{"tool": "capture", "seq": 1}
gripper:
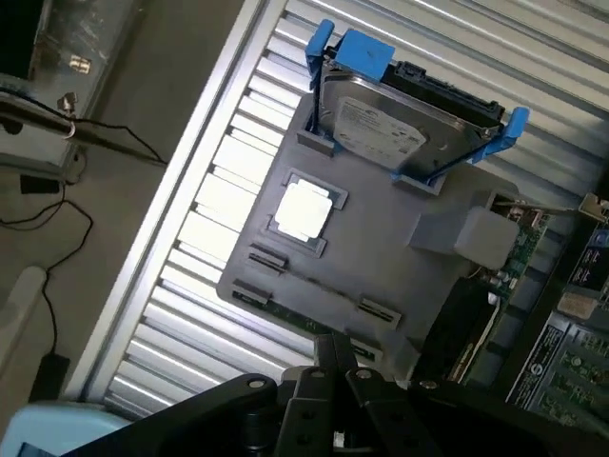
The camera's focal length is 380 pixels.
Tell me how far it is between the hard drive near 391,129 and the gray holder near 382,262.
~0.139 m
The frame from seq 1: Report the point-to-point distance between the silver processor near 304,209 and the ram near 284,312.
~0.093 m
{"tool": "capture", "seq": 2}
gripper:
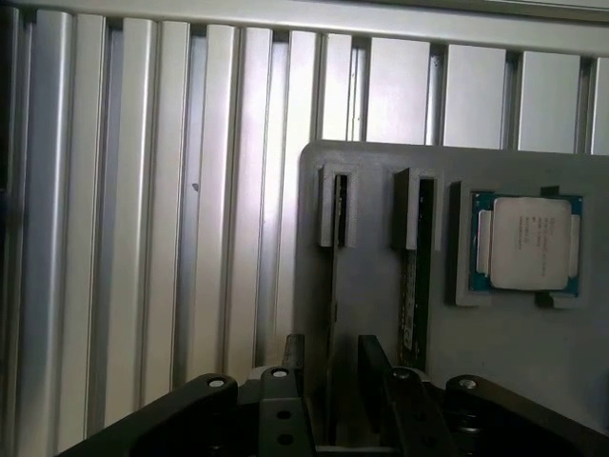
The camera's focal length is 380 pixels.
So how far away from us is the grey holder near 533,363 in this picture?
~0.185 m
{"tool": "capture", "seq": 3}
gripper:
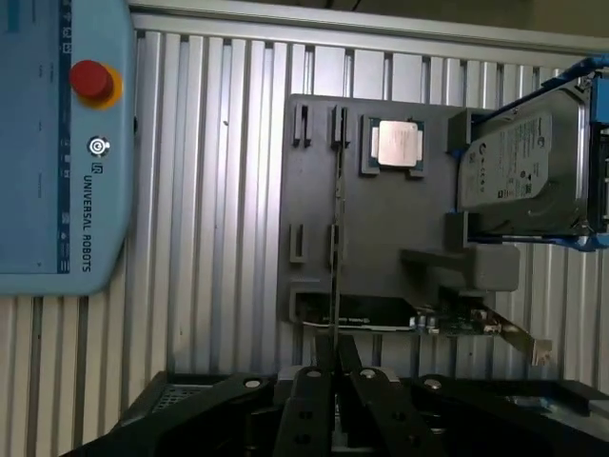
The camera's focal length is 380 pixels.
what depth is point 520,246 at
~0.388 m
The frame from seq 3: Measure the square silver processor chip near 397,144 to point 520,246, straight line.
~0.173 m
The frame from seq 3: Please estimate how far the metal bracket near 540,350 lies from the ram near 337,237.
~0.179 m
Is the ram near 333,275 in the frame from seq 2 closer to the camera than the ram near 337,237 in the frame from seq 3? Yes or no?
yes
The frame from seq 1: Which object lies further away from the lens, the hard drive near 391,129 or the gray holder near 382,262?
the gray holder
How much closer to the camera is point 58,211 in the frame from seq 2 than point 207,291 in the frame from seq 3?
0.172 m
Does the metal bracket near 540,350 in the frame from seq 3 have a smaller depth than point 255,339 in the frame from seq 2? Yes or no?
no
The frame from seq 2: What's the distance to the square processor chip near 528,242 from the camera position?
~0.170 m
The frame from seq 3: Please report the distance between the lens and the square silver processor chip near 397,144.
~0.351 m
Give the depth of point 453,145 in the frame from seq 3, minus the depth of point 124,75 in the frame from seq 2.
0.171 m
